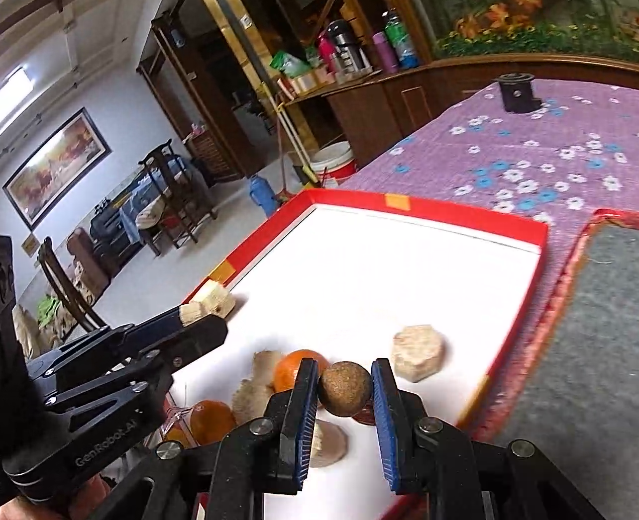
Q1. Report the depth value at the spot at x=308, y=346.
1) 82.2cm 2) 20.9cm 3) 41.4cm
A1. 2

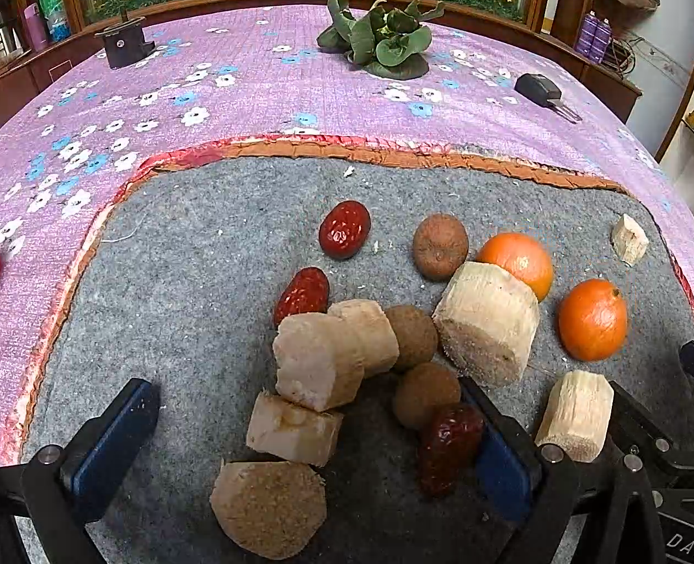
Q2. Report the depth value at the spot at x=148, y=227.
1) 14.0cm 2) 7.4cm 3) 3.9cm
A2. 1

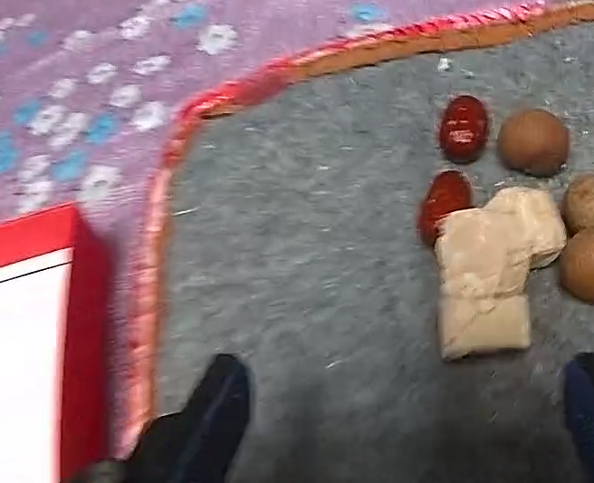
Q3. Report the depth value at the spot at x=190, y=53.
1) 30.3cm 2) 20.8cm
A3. 1

